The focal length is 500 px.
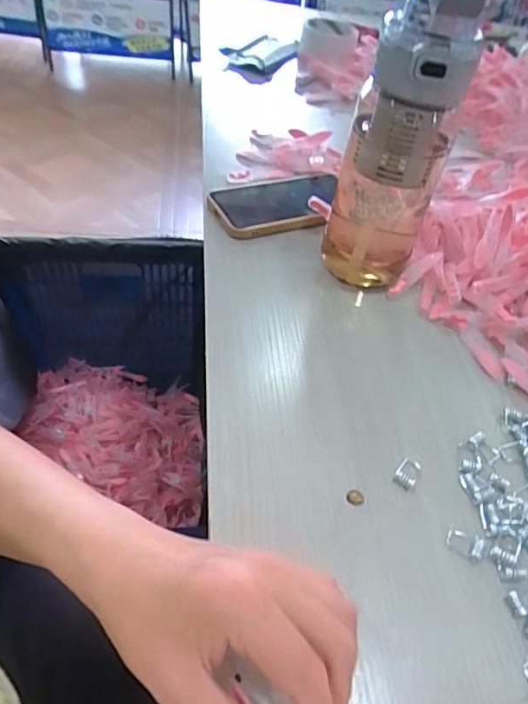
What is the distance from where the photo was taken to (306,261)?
1.631ft

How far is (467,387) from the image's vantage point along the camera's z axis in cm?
39.5

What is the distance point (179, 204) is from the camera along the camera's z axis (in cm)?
176.3

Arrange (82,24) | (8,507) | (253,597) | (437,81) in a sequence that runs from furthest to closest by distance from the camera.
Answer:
(82,24) → (437,81) → (8,507) → (253,597)

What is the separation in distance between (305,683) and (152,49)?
8.619 feet

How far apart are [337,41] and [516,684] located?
2.754ft

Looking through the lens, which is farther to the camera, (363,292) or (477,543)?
(363,292)

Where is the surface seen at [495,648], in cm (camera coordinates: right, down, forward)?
(12.9, 16.5, 26.0)

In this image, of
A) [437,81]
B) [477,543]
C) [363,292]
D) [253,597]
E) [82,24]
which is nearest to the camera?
[253,597]

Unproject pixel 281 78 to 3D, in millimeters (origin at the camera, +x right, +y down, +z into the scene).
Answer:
(59, -867, 1709)

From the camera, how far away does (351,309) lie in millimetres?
454

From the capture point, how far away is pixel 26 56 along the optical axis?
2.448 metres

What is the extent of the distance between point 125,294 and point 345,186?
746mm

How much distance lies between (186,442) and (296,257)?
0.661m

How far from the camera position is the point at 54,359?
3.904ft

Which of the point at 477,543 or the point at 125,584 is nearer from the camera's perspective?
the point at 125,584

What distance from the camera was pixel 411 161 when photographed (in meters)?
0.390

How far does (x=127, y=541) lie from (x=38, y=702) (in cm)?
26.3

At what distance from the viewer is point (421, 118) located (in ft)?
1.192

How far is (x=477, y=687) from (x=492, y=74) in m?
0.771

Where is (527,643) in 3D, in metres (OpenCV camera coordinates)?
(0.148, 0.164, 0.263)

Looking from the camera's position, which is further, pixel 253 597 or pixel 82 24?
pixel 82 24

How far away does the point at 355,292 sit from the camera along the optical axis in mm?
465
